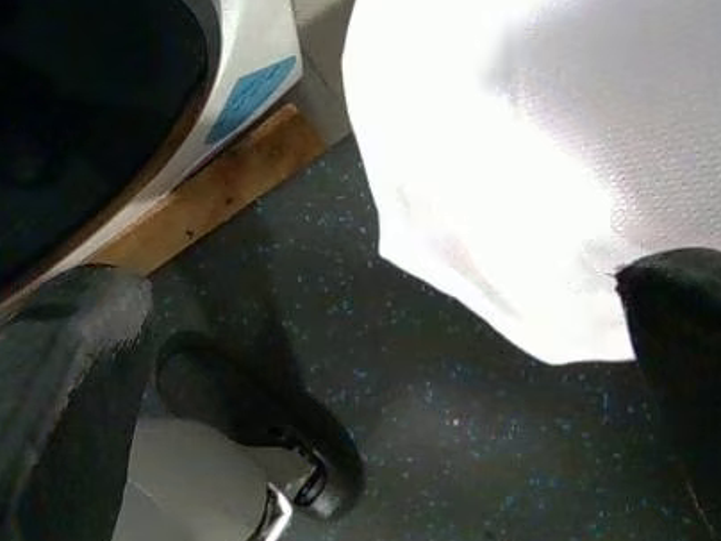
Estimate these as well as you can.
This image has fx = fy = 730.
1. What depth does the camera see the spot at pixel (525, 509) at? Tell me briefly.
Along the camera's viewing axis, the spot at pixel (525, 509) is 23.4 inches out.
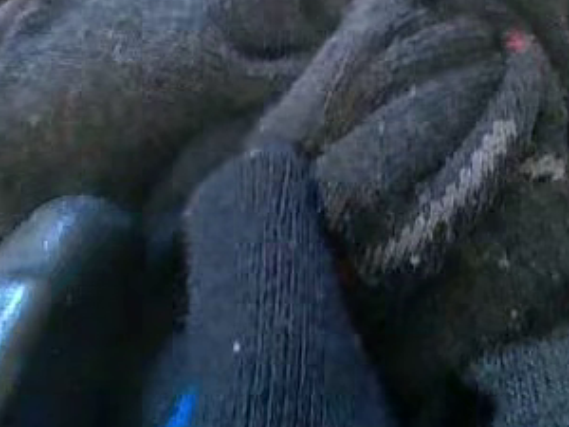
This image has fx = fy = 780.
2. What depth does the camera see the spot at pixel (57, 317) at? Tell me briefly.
Along the camera's viewing axis, the spot at pixel (57, 317) is 3.0 inches out.
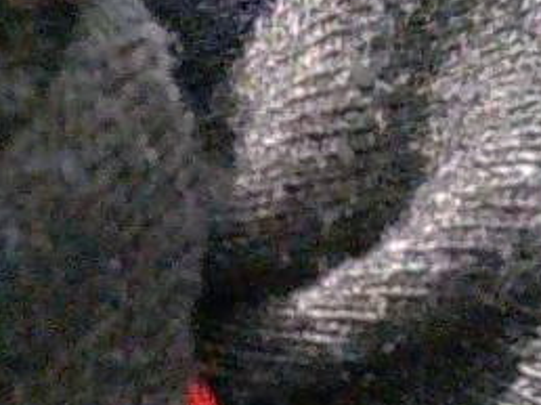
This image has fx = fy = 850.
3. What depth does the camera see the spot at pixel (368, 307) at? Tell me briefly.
Along the camera's viewing axis, the spot at pixel (368, 307) is 2.1 inches out.
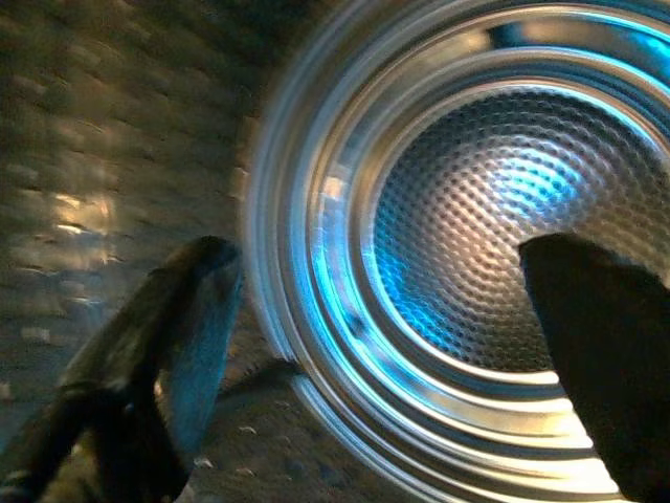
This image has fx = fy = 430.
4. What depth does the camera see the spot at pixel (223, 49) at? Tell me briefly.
Along the camera's viewing axis, the spot at pixel (223, 49) is 16.3 inches out.
